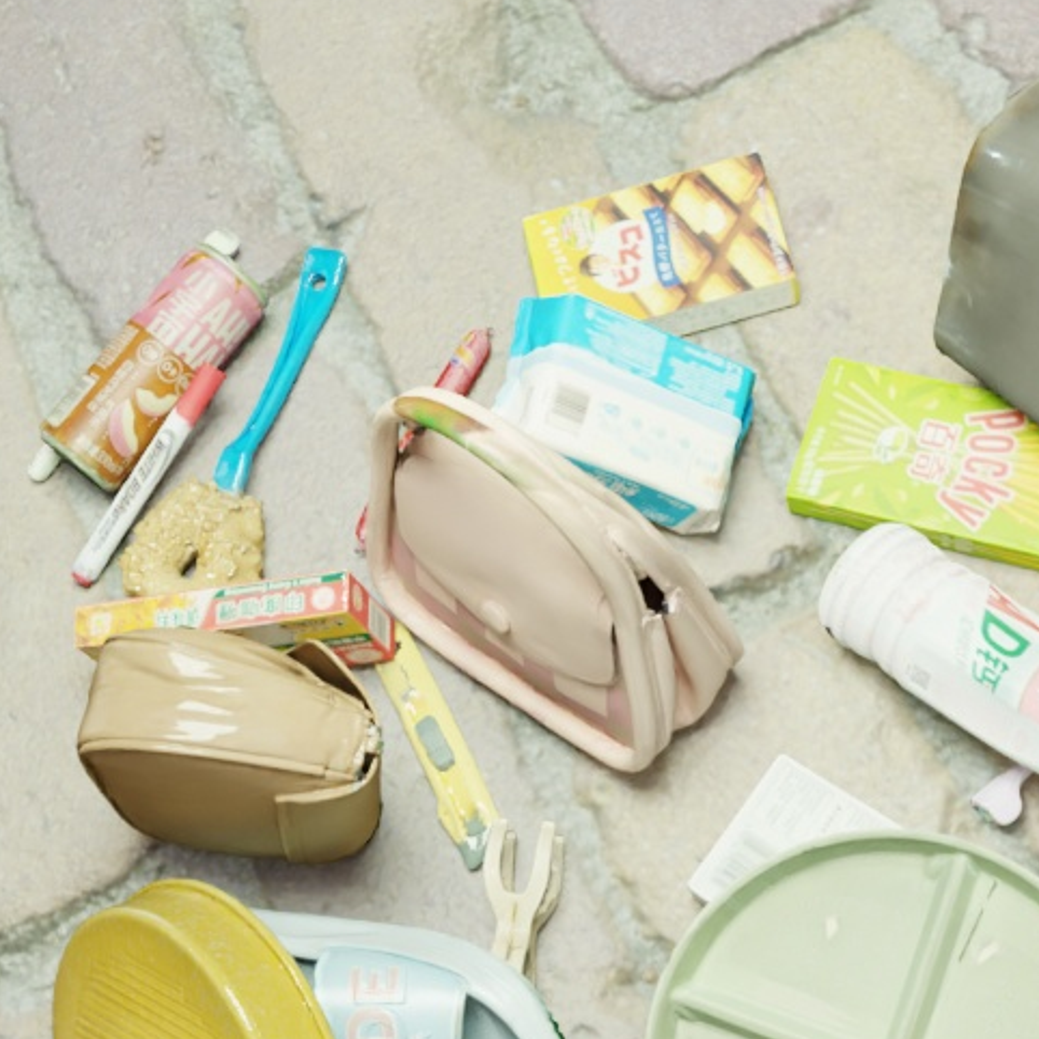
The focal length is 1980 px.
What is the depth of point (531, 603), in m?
0.910
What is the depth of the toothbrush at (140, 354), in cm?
117.8
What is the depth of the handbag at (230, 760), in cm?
98.2
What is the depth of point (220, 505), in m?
1.110
